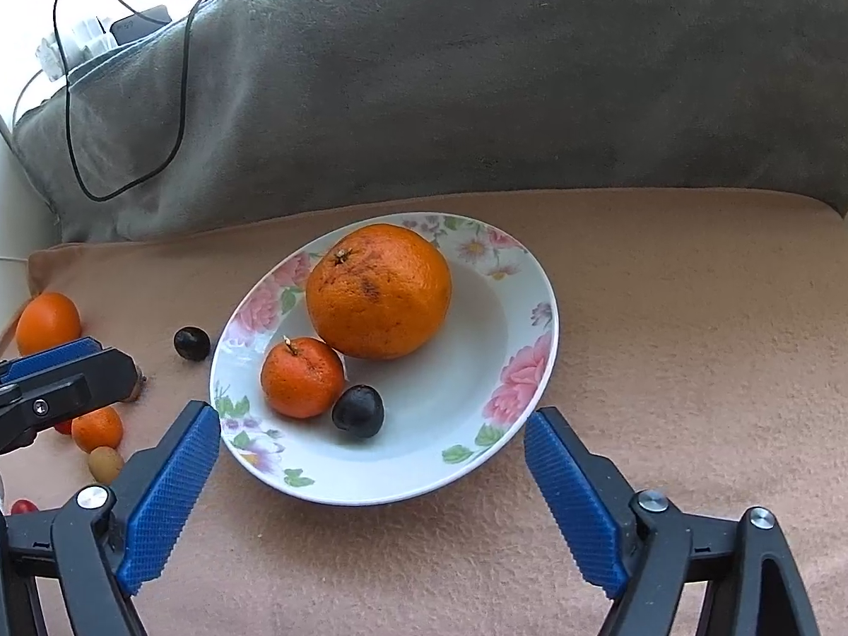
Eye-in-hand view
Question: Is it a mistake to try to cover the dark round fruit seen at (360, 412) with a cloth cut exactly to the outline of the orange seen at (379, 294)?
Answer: no

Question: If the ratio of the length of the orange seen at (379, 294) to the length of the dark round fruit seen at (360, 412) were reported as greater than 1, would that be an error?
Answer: no

